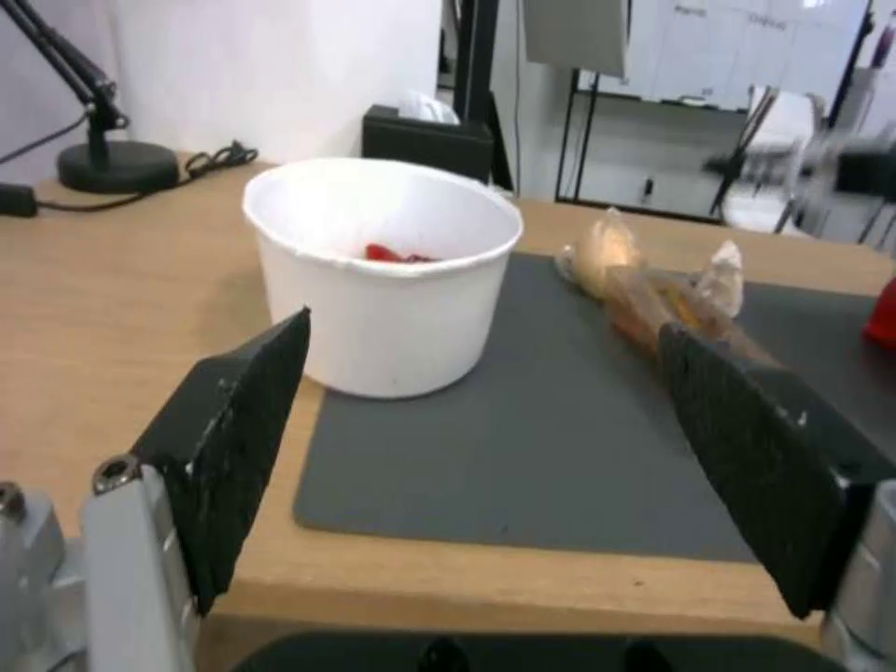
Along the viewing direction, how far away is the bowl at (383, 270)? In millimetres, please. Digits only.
289
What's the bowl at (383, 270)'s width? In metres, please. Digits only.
0.183
